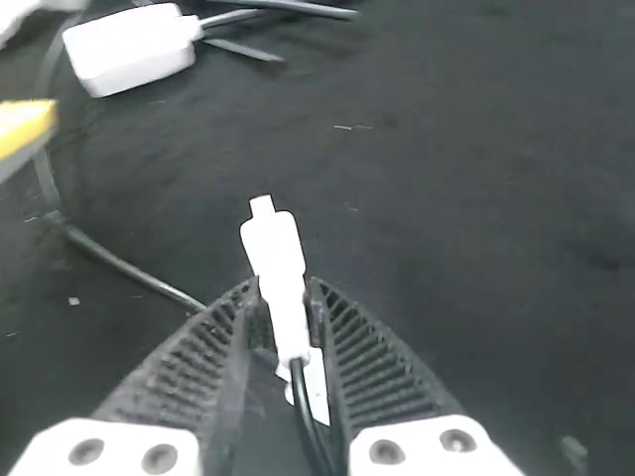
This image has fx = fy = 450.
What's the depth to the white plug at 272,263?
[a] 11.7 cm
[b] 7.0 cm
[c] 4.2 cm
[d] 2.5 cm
a

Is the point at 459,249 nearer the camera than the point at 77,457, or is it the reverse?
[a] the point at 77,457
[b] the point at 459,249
a

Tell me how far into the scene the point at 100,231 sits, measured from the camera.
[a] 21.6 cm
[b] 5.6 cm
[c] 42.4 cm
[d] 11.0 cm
a

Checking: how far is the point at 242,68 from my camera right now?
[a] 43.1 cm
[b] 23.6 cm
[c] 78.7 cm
b

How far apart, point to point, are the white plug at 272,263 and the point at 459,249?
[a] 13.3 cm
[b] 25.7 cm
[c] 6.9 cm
a

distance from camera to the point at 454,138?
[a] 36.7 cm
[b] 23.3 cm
b

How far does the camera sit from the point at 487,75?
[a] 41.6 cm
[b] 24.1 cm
b

